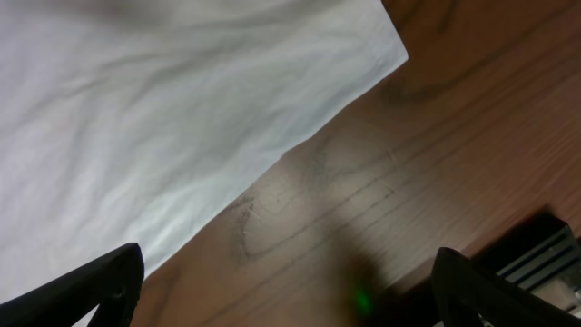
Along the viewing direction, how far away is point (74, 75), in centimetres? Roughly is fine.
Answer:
17 cm
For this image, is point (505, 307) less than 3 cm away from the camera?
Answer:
no
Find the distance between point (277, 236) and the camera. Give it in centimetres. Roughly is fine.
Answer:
24 cm
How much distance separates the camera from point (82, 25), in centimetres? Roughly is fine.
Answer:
16 cm
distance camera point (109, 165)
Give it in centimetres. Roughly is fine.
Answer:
20 cm
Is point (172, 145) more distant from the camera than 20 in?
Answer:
no
